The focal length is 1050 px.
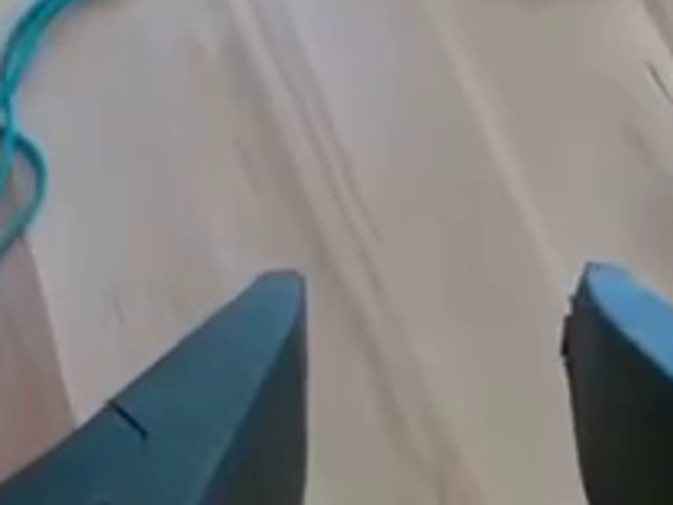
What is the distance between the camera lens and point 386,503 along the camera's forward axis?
24.9cm

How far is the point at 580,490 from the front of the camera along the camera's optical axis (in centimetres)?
26.8

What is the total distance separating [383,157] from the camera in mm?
292

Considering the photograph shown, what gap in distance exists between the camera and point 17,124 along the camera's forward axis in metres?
0.257

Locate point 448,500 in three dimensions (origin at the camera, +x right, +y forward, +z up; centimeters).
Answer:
(2.6, 25.5, -5.8)

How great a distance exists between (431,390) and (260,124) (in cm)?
8.3

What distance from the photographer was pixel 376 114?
298 mm

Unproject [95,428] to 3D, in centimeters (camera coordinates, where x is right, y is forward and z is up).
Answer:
(-1.6, 7.1, -1.1)

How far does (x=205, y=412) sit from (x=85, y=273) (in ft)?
0.596

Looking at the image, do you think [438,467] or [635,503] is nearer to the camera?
[635,503]

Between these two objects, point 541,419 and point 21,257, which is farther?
point 541,419

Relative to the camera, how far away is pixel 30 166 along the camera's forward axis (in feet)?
0.832

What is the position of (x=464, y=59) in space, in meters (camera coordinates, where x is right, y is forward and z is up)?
(0.039, 0.319, 0.060)

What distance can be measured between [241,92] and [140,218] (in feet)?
0.162

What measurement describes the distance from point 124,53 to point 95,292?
6.9 cm

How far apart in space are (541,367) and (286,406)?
0.677 ft

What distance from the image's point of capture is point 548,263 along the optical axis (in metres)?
0.296

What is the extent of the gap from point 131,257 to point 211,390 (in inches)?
7.18

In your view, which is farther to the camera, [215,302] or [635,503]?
[215,302]

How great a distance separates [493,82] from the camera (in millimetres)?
319

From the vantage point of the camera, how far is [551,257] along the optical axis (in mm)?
297

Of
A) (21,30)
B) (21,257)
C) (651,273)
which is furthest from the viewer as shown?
(651,273)

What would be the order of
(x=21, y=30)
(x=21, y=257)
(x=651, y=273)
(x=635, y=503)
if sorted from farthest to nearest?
1. (x=651, y=273)
2. (x=21, y=30)
3. (x=21, y=257)
4. (x=635, y=503)
